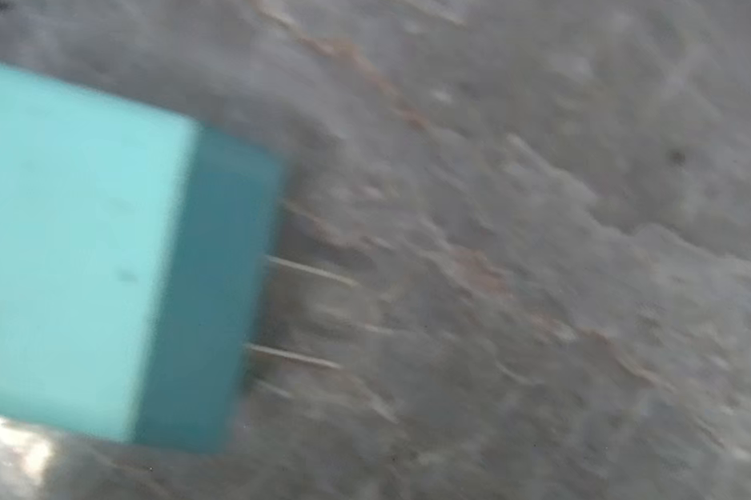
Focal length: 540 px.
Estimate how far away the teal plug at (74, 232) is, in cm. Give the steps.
True size: about 3.9 cm
Edge pixels: (35, 421), (103, 94)
Size in the image = sqrt((103 - 35)^2 + (421 - 94)^2) = 334 px
Distance = focal length * true size / size in the image = 540 * 3.9 / 334 = 6.3 cm
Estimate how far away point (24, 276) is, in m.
0.07
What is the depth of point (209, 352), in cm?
7.1
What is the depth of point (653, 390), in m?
0.11
